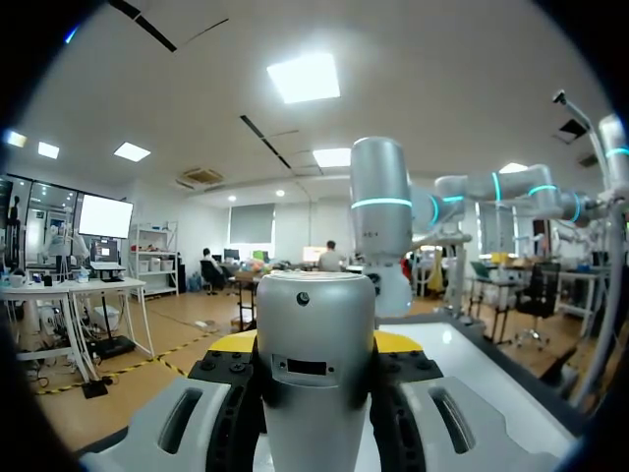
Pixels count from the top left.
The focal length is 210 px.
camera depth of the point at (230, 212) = 5400 millimeters
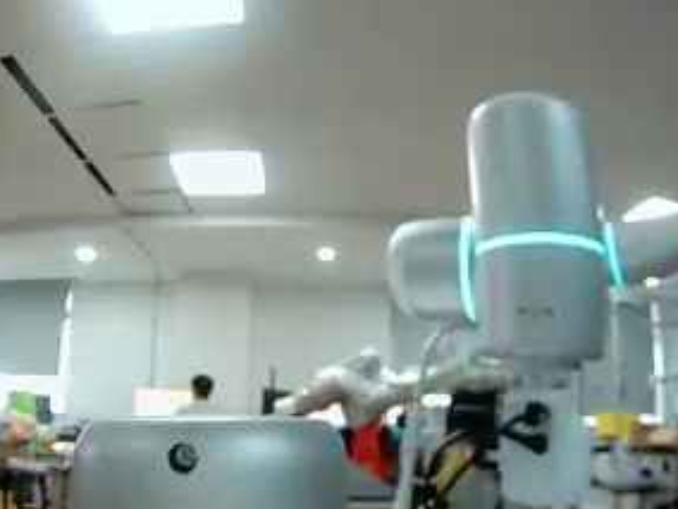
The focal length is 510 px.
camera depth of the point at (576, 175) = 329 millimeters
